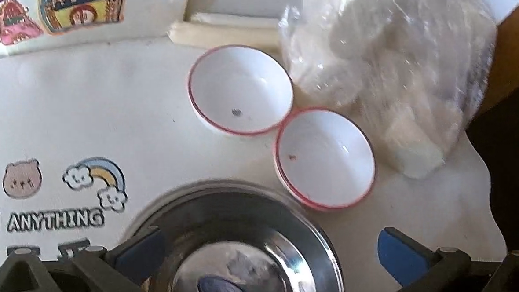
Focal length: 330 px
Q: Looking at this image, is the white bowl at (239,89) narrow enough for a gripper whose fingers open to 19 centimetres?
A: Yep
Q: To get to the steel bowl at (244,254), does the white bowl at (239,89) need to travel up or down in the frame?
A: Down
